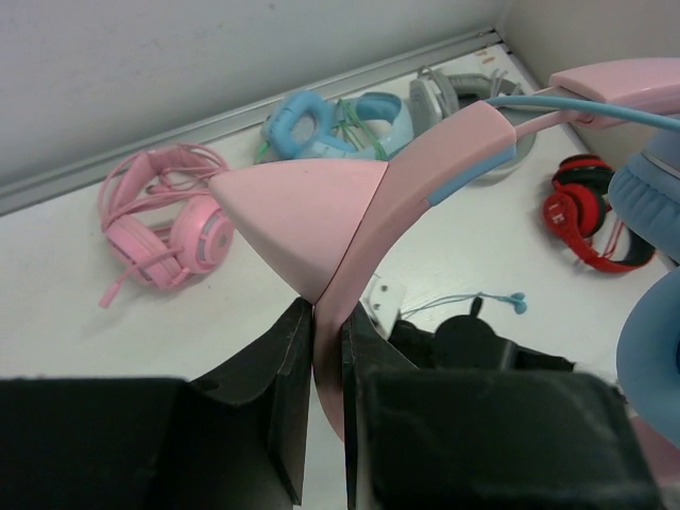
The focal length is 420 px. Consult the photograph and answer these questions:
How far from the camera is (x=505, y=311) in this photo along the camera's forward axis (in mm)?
613

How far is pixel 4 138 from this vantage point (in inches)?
21.56

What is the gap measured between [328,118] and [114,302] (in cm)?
40.0

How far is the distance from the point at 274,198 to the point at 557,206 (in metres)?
0.62

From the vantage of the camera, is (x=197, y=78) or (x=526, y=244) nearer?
(x=197, y=78)

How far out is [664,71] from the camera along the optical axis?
3.83 inches

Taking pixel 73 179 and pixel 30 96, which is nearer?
pixel 30 96

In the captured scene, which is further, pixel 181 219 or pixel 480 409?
pixel 181 219

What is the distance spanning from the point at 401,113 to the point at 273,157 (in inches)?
7.46

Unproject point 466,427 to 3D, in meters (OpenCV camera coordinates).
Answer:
(0.009, 0.013, 0.031)

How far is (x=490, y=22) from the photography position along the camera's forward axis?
2.734ft

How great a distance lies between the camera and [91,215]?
1.893 ft

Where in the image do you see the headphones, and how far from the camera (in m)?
(651,198), 0.112 m

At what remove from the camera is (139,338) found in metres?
0.53

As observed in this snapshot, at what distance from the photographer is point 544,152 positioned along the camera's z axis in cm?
72.0

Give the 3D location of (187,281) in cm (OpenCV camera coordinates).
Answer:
(-21.2, 2.8, 56.6)

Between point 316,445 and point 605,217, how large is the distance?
0.52 m

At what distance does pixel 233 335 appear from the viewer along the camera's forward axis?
55.1 centimetres
